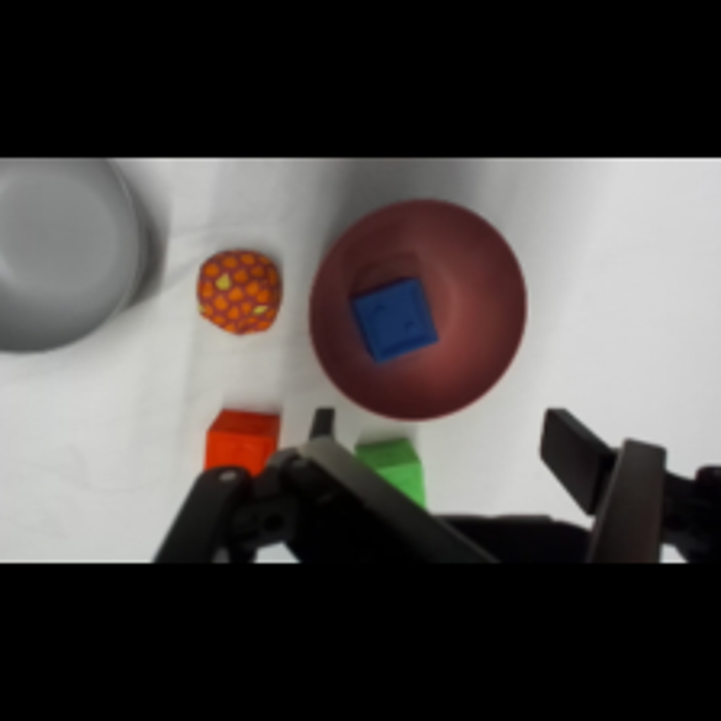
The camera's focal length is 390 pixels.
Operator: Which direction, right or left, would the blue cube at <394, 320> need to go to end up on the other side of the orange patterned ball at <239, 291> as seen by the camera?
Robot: left
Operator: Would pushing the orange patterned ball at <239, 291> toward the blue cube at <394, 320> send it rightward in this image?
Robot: yes
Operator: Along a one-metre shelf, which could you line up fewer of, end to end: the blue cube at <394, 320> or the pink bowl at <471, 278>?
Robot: the pink bowl
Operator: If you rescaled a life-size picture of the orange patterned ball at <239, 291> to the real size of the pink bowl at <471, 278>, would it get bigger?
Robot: yes
